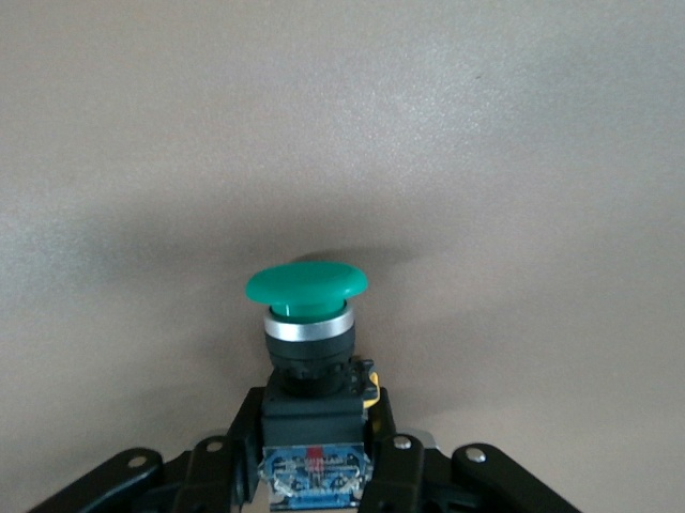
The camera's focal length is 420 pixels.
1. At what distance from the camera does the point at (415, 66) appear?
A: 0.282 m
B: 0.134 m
B
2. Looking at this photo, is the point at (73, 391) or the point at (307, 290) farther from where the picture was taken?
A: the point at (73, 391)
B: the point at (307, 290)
A
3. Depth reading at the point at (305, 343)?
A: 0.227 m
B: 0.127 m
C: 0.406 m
B
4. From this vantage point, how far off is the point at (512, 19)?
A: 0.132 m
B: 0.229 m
A
